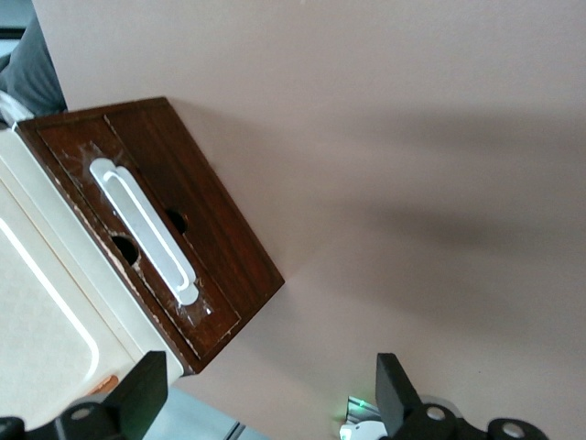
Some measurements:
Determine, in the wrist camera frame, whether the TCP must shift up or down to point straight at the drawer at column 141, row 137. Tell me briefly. Looks like up.
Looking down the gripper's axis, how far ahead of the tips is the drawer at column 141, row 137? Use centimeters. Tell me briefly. Around 34.1 centimeters to go.
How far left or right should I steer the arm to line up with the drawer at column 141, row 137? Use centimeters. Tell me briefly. My estimate is 19.5 centimeters to the left.
